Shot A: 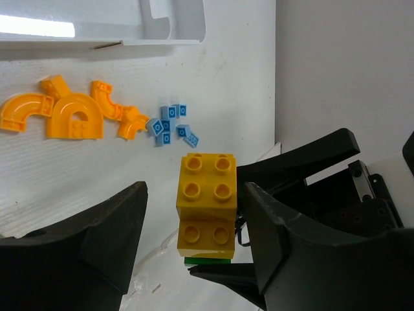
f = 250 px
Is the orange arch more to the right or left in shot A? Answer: left
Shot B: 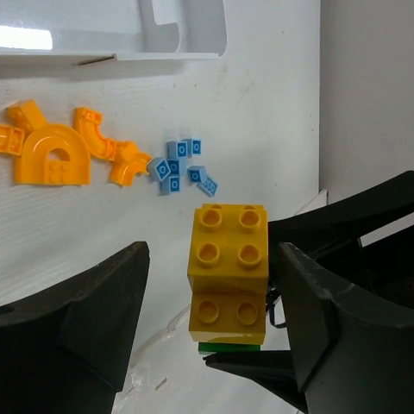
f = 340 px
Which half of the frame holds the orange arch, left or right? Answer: left
